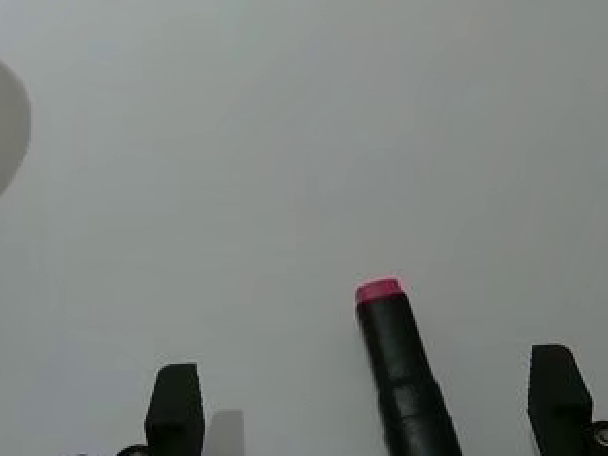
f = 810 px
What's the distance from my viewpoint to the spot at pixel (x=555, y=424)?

15 cm.

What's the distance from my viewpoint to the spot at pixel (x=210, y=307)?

23 cm.

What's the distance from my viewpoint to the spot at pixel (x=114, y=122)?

26 cm.

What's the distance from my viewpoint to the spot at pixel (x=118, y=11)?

29 cm.

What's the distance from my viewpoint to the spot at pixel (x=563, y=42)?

27 cm.

